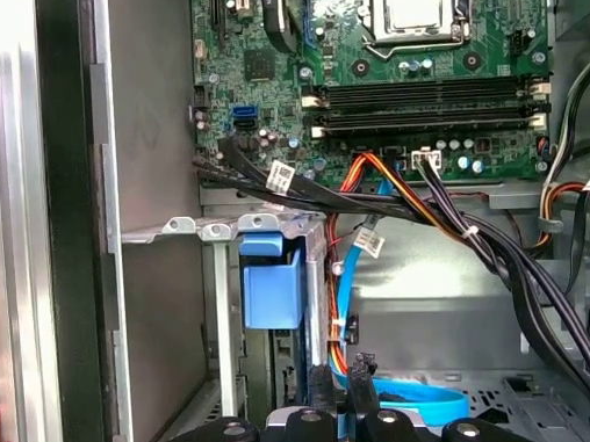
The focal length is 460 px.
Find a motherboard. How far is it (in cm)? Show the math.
Pixel: (386, 37)
Edge pixels: (194, 53), (548, 53)
Span in the image = 548 − 194 = 354 px
True span ≈ 24.3 cm
Depth = focal length × true span / span in the image = 460 × 24.3 / 354 = 31.6 cm
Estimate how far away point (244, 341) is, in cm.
19.6
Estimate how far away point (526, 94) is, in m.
0.296
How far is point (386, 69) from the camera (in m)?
0.317
